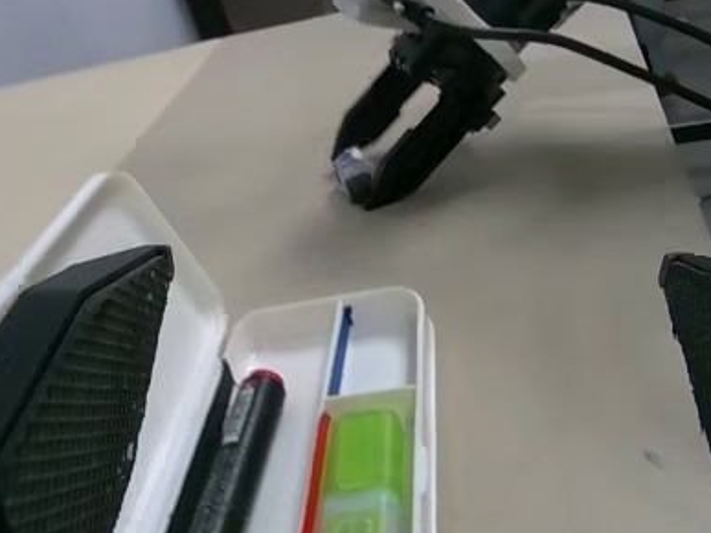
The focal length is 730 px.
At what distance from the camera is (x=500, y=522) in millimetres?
216

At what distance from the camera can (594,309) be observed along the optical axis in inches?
10.96

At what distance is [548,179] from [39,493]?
330 millimetres

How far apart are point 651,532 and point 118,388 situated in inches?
6.80

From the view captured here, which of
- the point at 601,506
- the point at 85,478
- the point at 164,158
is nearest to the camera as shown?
the point at 85,478

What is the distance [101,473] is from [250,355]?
0.231 meters

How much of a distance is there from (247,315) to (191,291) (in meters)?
0.026

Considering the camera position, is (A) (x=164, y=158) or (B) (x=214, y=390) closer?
(B) (x=214, y=390)

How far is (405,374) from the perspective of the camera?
0.275 metres

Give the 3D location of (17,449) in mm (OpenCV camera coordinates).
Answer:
(-28, 15, 61)

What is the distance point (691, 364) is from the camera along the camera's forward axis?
97 millimetres

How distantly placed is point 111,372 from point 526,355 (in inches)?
8.26

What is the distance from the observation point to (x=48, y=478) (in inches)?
2.62

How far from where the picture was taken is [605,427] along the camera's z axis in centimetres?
23.5

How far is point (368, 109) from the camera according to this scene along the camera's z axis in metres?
0.396

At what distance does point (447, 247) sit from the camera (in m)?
0.340

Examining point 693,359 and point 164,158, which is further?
point 164,158

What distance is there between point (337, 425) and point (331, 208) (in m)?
0.166

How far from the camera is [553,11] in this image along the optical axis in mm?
355

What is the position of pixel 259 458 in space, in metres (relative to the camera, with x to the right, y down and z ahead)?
(-0.032, 0.065, 0.251)

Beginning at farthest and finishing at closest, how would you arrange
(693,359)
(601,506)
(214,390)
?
(214,390), (601,506), (693,359)

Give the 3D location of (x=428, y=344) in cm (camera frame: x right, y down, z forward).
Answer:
(2.8, 3.0, 27.7)

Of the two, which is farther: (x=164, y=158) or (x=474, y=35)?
(x=164, y=158)
